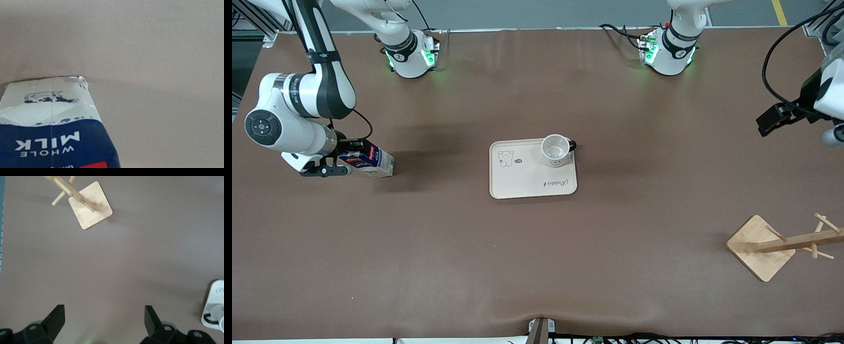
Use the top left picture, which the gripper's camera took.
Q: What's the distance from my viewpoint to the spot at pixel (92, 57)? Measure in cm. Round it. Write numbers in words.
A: Twenty-eight centimetres
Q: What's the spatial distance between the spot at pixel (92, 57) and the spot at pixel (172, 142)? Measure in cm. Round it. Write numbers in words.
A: Thirteen centimetres
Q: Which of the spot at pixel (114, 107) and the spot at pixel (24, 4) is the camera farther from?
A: The spot at pixel (114, 107)
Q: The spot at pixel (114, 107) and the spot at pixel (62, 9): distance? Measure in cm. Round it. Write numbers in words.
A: Ten centimetres
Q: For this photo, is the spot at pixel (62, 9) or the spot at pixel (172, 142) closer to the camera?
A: The spot at pixel (62, 9)
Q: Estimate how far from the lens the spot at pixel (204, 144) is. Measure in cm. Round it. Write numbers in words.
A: Thirty-three centimetres
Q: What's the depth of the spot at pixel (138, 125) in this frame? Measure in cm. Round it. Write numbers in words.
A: Thirty-one centimetres
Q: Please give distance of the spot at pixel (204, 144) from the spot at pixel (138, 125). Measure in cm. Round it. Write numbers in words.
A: Eight centimetres
